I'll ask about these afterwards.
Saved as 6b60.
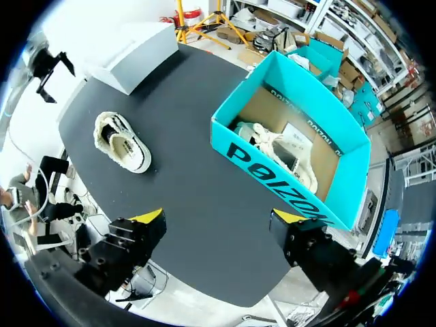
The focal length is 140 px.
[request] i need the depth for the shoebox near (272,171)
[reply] 24.5 cm
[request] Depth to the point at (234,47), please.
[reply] 143.8 cm
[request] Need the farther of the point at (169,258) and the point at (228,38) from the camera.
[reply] The point at (228,38)
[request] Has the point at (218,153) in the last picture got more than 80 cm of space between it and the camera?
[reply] No
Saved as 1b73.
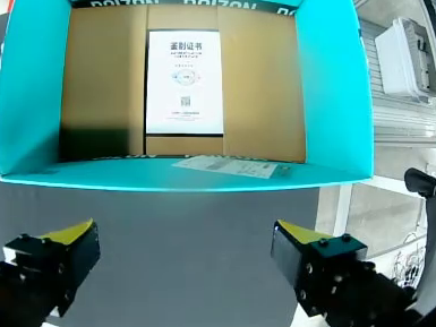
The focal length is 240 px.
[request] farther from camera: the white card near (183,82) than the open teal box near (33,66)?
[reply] Yes
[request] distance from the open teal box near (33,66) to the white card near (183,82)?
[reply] 21.7 cm
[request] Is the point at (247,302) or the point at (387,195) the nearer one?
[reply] The point at (247,302)
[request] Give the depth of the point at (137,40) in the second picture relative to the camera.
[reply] 31.5 cm
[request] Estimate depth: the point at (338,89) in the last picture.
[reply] 26.7 cm
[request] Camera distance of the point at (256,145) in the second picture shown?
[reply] 35.6 cm
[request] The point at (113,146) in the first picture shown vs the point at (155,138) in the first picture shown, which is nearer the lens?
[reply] The point at (113,146) in the first picture shown
